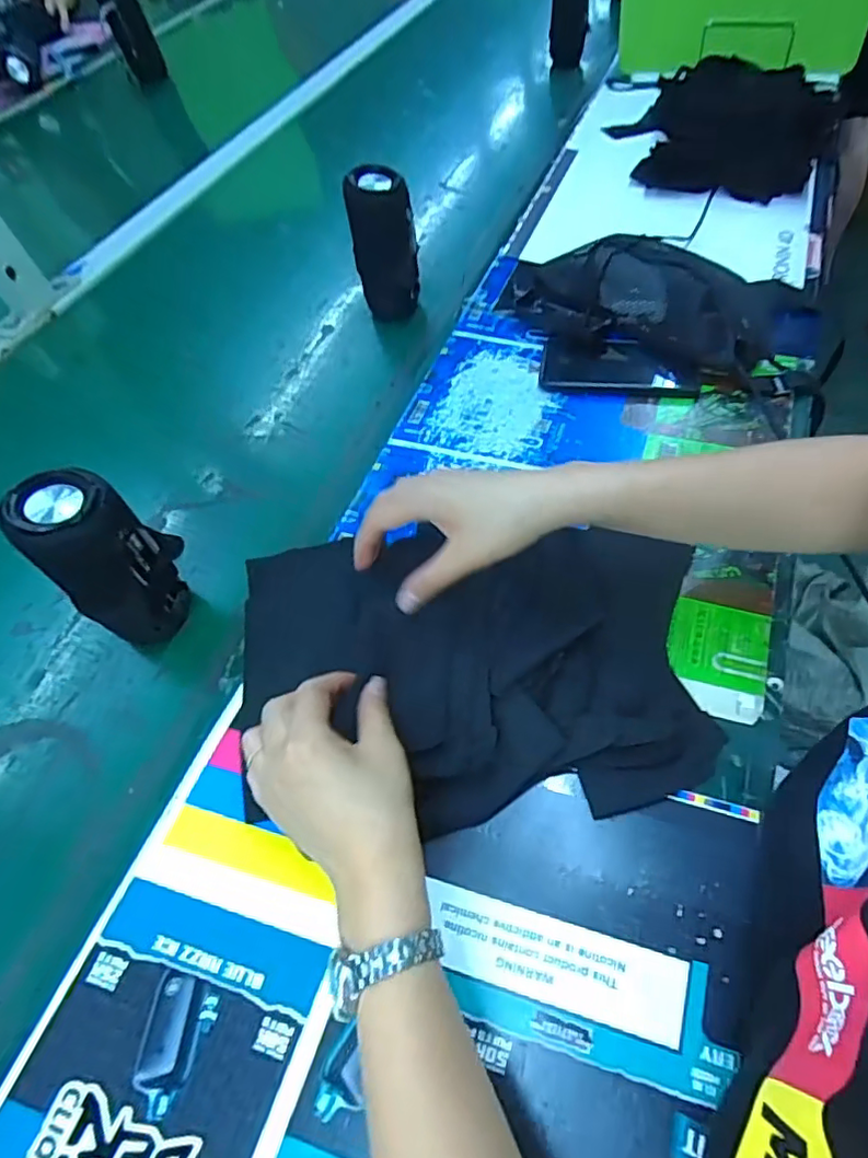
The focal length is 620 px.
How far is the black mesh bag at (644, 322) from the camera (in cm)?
68.1
